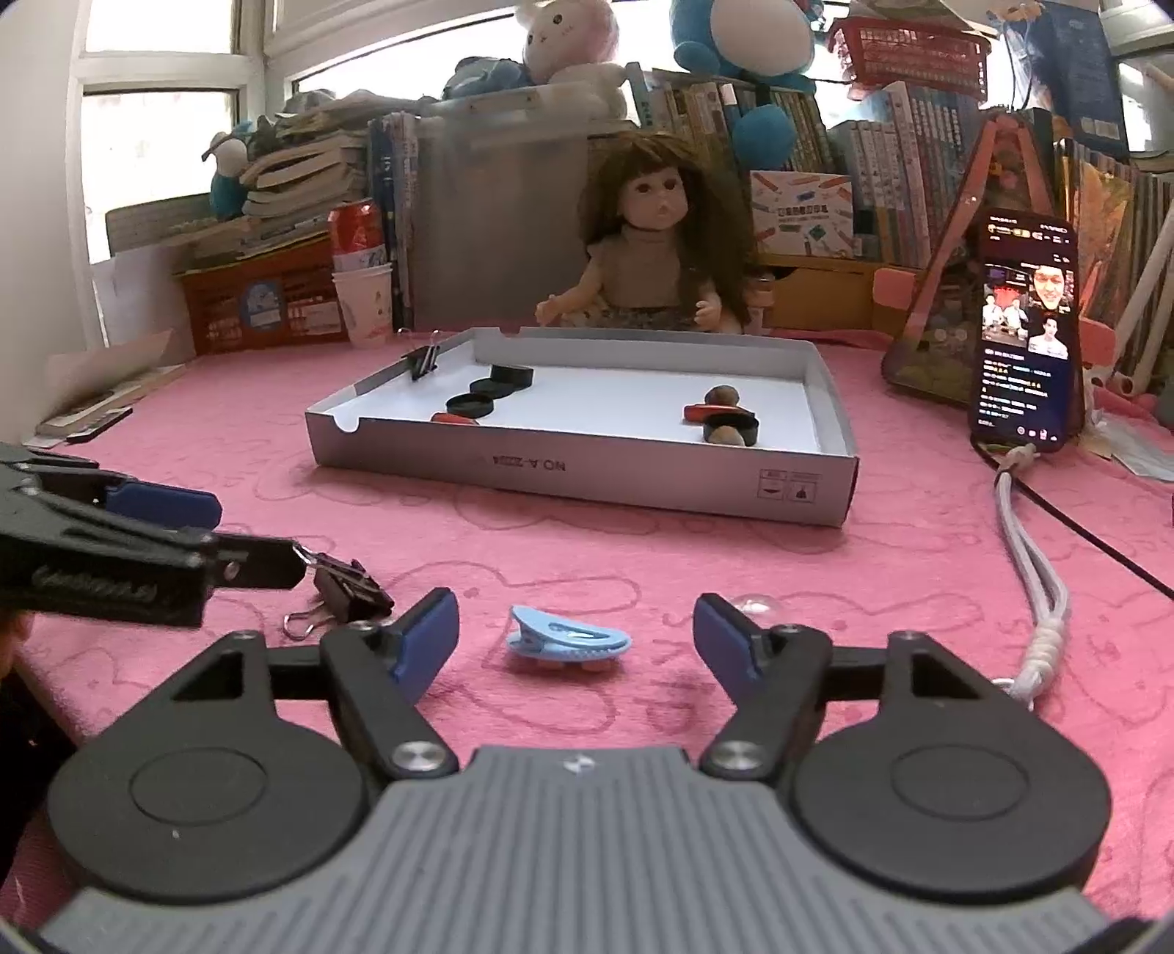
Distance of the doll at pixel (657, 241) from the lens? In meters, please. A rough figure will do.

About 0.50 m.

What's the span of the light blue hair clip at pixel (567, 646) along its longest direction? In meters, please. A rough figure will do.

About 0.04 m.

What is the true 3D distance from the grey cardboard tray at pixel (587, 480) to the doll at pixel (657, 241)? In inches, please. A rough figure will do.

About 13 in.

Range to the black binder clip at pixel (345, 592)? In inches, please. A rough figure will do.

About 7 in.

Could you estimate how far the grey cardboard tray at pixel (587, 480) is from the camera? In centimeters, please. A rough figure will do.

About 26 cm.

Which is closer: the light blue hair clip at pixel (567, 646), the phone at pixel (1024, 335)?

The light blue hair clip.

